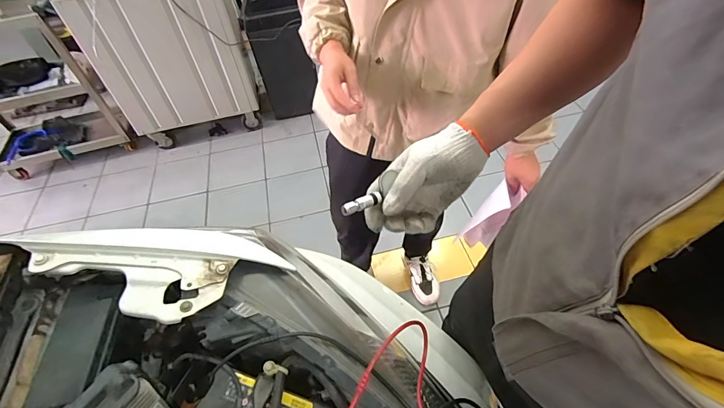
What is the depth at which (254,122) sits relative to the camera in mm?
2341

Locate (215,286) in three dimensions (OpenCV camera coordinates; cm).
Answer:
(-22.5, 12.8, 57.1)

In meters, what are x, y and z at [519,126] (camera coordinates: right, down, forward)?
(0.180, -0.088, 0.421)

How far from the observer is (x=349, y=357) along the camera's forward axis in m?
0.534

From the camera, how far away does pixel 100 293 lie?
1.973ft

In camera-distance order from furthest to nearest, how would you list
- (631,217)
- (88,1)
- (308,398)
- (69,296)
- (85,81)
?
(85,81)
(88,1)
(69,296)
(308,398)
(631,217)

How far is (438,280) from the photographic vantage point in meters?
1.468

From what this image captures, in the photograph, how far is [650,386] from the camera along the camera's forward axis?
189mm

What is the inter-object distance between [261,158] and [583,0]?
1969mm

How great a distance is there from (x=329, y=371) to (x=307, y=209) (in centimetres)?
152.0

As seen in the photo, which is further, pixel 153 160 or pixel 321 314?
pixel 153 160

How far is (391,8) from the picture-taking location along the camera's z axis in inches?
26.38

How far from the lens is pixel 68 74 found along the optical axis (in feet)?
7.087

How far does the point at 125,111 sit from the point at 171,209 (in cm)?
63.5

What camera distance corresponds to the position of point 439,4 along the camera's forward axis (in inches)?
26.10

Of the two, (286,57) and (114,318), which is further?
(286,57)

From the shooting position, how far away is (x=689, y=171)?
0.174 m

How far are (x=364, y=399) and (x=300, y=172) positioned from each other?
1661mm

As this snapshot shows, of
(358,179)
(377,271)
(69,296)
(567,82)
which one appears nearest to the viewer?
(567,82)

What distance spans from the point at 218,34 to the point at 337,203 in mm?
1339

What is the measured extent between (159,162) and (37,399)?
204.0cm

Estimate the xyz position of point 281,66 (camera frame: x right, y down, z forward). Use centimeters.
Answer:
(-46.9, -79.4, 214.8)

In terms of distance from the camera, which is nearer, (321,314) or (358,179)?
(321,314)
